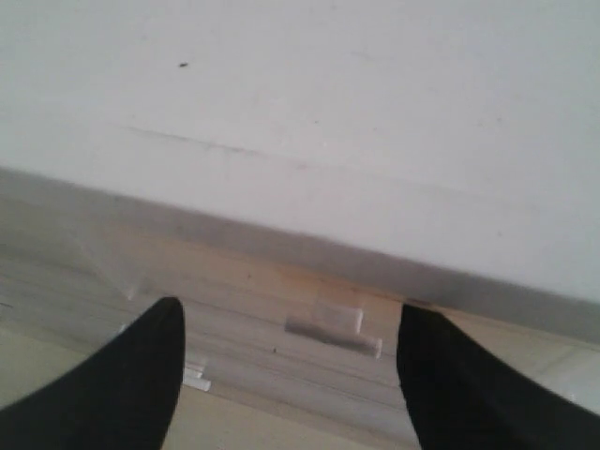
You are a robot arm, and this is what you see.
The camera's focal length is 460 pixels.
How much further from the lens than pixel (498, 404) is pixel (453, 332) (inches)? 1.0
How much further from the lens than pixel (555, 414) is pixel (272, 48) (inches)? 2.6
How much further from the lens than the handle at pixel (331, 331) is pixel (107, 285) (inches)? 1.8
Which object lies further away from the lens, pixel (308, 30) or pixel (313, 105)? pixel (308, 30)
